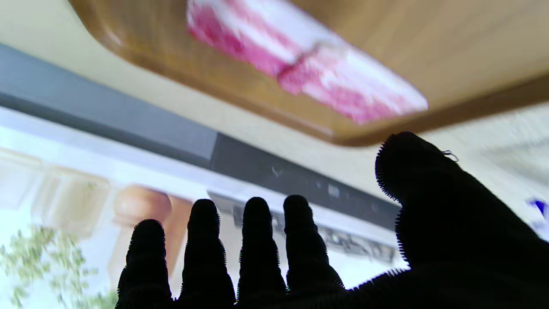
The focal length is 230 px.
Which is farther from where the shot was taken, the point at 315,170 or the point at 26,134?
the point at 315,170

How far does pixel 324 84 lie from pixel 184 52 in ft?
0.39

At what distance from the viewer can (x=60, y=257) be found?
0.945ft

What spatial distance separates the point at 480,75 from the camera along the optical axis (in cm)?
12.9

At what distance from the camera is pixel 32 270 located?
27.5cm

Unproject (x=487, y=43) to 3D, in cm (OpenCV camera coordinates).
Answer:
(10.6, -5.3, 11.0)

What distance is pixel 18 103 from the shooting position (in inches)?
12.18

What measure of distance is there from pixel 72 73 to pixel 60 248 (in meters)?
0.24

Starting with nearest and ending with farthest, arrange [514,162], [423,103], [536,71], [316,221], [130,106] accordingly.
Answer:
[536,71] → [423,103] → [514,162] → [130,106] → [316,221]

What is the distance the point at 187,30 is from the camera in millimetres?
165

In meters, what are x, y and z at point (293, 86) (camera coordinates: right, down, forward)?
(0.021, -0.053, 0.181)

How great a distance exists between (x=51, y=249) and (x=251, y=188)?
0.919 feet

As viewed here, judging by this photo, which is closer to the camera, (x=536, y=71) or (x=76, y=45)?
(x=536, y=71)

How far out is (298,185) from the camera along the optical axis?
0.47 meters

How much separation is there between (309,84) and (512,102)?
11.9 centimetres

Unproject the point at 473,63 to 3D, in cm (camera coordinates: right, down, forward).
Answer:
(11.0, -4.9, 12.3)

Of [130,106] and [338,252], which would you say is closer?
[130,106]

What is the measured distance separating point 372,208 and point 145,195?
0.47 m

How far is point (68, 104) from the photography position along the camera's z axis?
33.2cm

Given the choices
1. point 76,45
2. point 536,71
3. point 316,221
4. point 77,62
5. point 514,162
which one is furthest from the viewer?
point 316,221

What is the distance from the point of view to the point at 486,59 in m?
0.12

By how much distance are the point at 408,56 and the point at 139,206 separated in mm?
356

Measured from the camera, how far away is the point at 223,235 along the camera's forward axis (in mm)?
383
